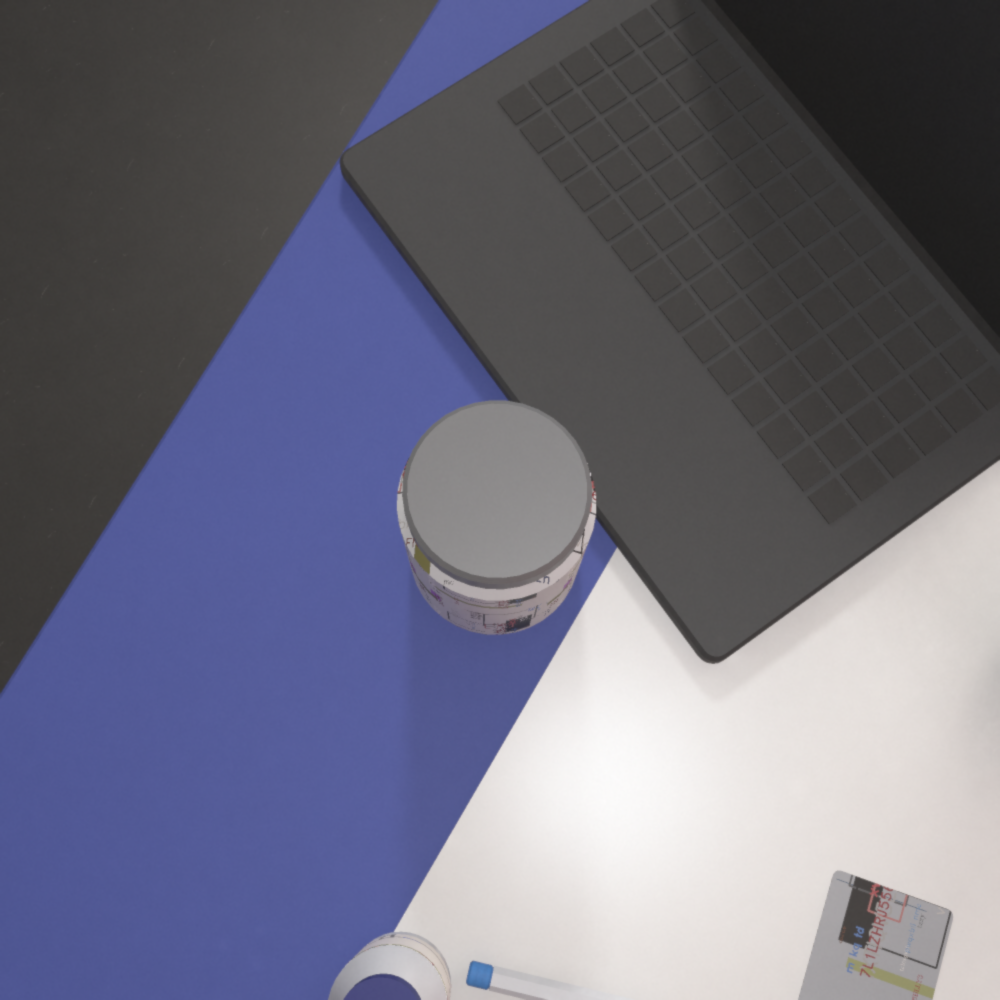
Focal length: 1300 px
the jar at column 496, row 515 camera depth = 48.5 cm
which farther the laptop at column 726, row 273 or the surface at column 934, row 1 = The laptop at column 726, row 273
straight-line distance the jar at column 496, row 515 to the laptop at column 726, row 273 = 20.9 cm
